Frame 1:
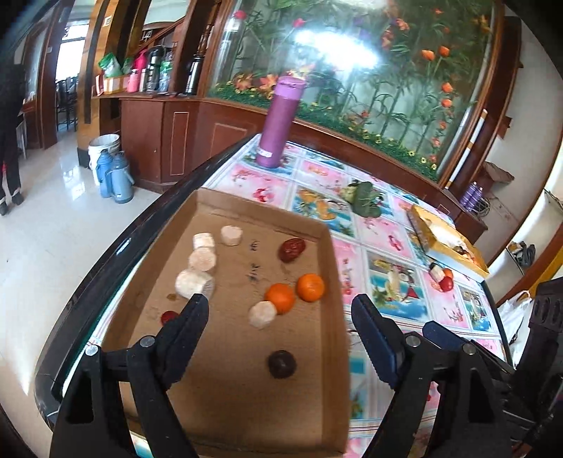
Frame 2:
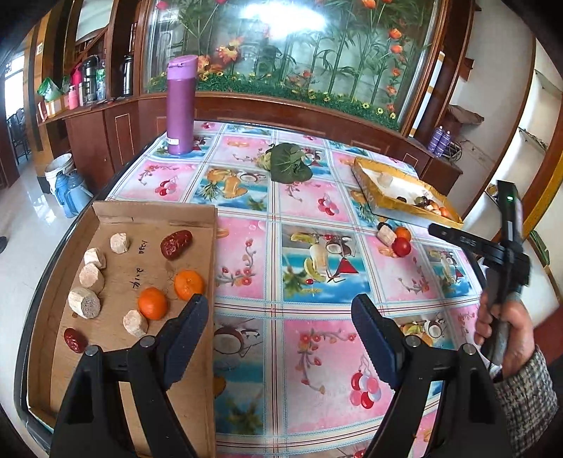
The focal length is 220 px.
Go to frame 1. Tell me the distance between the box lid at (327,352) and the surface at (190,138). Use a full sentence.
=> The surface at (190,138) lies at a distance from the box lid at (327,352) of about 1498 millimetres.
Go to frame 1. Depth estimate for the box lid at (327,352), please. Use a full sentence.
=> Seen from the camera, the box lid at (327,352) lies at a depth of 197 millimetres.
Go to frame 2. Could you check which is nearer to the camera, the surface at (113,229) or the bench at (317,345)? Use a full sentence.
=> Between the surface at (113,229) and the bench at (317,345), the one closer to the camera is the bench at (317,345).
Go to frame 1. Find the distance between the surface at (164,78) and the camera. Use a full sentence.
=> The distance from the camera to the surface at (164,78) is 1040 millimetres.
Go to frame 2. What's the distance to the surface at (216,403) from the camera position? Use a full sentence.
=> The surface at (216,403) sits 147 millimetres from the camera.
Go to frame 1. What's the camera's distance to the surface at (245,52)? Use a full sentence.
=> The camera sees the surface at (245,52) at a depth of 959 millimetres.
